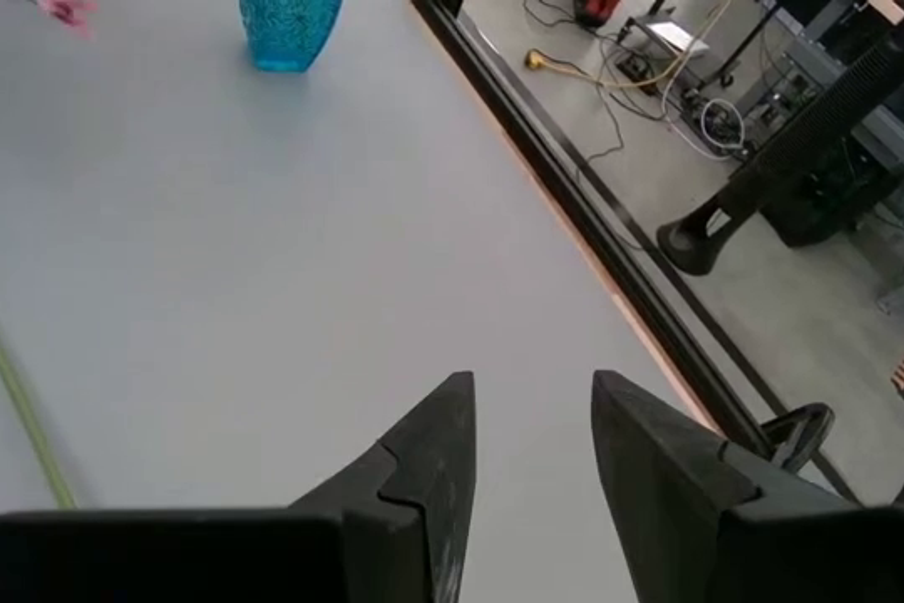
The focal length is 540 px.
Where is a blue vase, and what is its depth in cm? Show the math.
Location: (287, 24)
Edges: (246, 36), (328, 36)
Span in pixels = 328 - 246 = 82 px
Real span: about 6.5 cm
Depth = focal length * real span / span in pixels = 540 * 6.5 / 82 = 42.8 cm
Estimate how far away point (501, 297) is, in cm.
43.2
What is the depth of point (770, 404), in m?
1.864
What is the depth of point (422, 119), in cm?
51.8
